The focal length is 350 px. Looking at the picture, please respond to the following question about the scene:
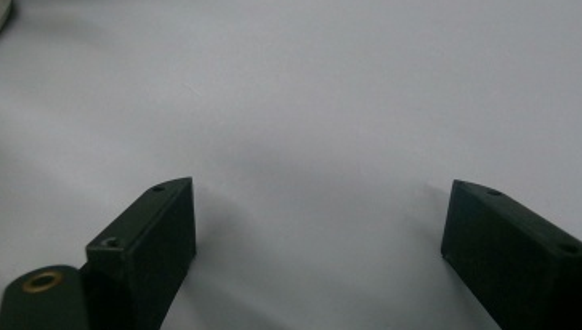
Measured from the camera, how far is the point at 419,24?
0.514ft

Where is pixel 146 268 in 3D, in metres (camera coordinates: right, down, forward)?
(-0.027, 0.019, 0.063)

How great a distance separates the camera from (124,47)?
146 mm

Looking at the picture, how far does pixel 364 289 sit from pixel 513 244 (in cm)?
4.2

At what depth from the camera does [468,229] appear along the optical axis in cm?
7.9

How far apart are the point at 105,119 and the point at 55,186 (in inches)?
1.16

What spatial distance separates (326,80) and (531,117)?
0.077 meters

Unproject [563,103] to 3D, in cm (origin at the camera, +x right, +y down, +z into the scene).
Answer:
(10.3, -2.3, 13.3)

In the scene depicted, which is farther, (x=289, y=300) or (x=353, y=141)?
(x=353, y=141)

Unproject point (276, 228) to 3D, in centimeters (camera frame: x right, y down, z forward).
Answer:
(-0.4, 1.9, 10.6)

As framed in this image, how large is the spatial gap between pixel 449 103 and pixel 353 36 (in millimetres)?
50

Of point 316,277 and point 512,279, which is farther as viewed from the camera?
point 316,277

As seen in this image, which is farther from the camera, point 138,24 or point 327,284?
point 138,24

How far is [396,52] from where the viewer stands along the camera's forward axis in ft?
0.483

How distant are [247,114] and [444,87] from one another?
3.04 inches

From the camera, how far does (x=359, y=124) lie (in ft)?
0.417

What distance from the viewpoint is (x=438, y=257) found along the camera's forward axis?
0.334 feet

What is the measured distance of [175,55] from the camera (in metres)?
0.144

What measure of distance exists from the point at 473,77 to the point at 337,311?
10.7 centimetres

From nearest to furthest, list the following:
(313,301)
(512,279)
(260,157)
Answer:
(512,279) → (313,301) → (260,157)

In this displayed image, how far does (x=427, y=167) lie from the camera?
118 millimetres

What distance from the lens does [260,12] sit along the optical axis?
159 mm

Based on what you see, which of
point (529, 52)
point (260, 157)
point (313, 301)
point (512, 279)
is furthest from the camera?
point (529, 52)
